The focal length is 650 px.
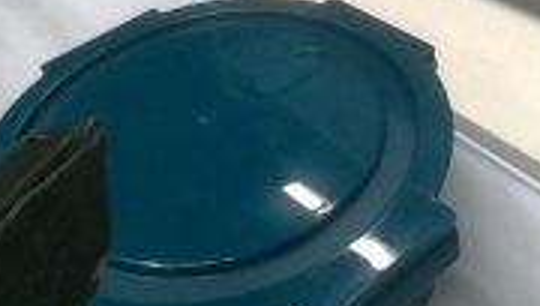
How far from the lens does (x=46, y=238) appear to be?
76mm

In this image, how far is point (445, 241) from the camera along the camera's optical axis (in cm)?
16.3

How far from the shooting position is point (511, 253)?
23.2 cm

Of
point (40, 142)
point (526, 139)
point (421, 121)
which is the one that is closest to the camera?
point (40, 142)

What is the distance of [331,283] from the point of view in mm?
156

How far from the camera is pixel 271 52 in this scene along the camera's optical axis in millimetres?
221

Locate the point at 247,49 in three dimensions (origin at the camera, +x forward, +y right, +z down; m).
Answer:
(0.225, -0.007, -0.036)

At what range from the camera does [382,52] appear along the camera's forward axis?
0.214 meters

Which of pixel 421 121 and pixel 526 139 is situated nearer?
pixel 421 121

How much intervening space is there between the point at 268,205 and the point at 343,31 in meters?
0.081

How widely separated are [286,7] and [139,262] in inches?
4.54

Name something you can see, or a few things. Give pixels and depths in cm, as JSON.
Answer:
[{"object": "dark teal clip-on lid", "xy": [235, 172], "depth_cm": 18.4}, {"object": "low white base board", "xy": [502, 67], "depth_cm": 28.5}]

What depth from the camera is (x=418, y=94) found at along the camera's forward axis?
19.6 centimetres

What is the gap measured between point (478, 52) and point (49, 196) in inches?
10.03

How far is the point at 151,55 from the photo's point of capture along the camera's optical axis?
23.2 cm

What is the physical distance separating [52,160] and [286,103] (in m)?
0.127

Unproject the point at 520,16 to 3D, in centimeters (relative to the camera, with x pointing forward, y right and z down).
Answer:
(30.9, 12.2, -6.6)

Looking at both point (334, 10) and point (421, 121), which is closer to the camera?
point (421, 121)
